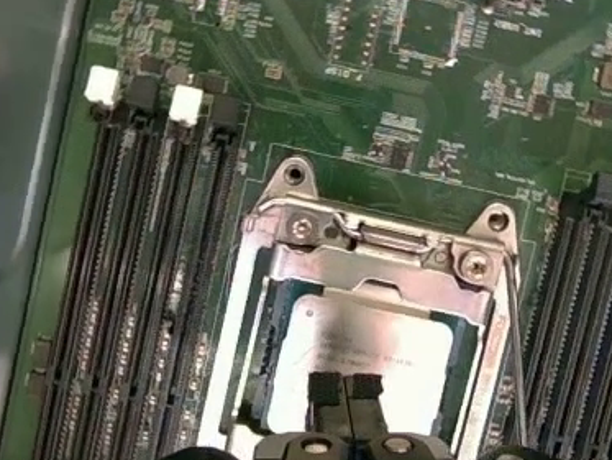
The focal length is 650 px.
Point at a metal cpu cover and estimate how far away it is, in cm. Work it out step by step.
Pixel: (381, 289)
Edges: (228, 299), (502, 356)
Span in pixels = sqrt((502 - 228)**2 + (356 - 299)**2) = 280 px
Real span ~ 7.6 cm
Distance from the camera = focal length * real span / span in pixels = 650 * 7.6 / 280 = 17.6 cm
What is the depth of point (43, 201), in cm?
17.2
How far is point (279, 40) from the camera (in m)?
0.172
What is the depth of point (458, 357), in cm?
17.3
